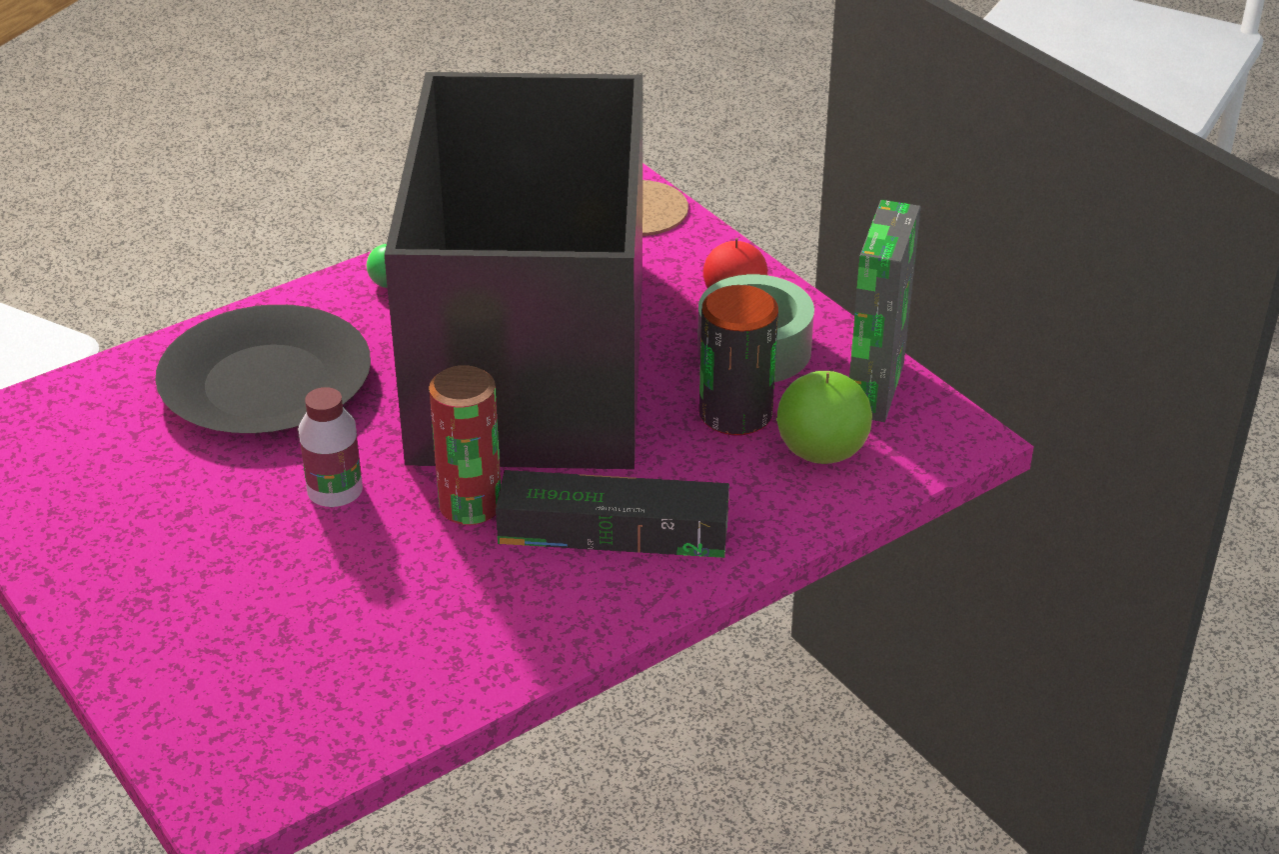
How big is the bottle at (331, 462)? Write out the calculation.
Physical size ≈ 10.4 cm
Edge pixels: (321, 388), (337, 505)
Size in the image = √((337 - 321)² + (505 - 388)²) = 118 px
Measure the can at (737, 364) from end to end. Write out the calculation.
Physical size ≈ 13.2 cm
Edge pixels: (736, 434), (740, 285)
Size in the image = √((740 - 736)² + (434 - 285)²) = 149 px
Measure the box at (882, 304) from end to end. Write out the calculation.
Physical size ≈ 18.3 cm
Edge pixels: (871, 408), (893, 202)
Size in the image = √((893 - 871)² + (408 - 202)²) = 207 px
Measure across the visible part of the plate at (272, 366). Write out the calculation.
Physical size ≈ 19.2 cm
Edge pixels: (157, 386), (369, 350)
Size in the image = √((369 - 157)² + (386 - 350)²) = 215 px
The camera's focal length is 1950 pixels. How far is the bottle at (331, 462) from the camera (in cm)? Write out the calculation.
Depth = focal length × physical size / size in the image = 1950 × 10.4 / 118 = 171.9 cm
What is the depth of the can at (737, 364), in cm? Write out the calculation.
Depth = focal length × physical size / size in the image = 1950 × 13.2 / 149 = 172.8 cm
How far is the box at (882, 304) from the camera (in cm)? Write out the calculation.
Depth = focal length × physical size / size in the image = 1950 × 18.3 / 207 = 172.4 cm
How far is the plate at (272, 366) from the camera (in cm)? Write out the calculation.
Depth = focal length × physical size / size in the image = 1950 × 19.2 / 215 = 174.1 cm
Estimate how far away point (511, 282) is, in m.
1.57
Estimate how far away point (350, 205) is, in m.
3.71
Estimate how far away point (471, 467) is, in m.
1.59
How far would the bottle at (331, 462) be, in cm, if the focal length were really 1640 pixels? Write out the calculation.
Depth = focal length × physical size / size in the image = 1640 × 10.4 / 118 = 144.5 cm
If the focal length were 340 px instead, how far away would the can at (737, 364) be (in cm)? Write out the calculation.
Depth = focal length × physical size / size in the image = 340 × 13.2 / 149 = 30.1 cm
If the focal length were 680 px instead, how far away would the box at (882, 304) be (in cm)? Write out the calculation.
Depth = focal length × physical size / size in the image = 680 × 18.3 / 207 = 60.1 cm
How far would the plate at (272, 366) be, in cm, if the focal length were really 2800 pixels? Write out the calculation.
Depth = focal length × physical size / size in the image = 2800 × 19.2 / 215 = 250.0 cm
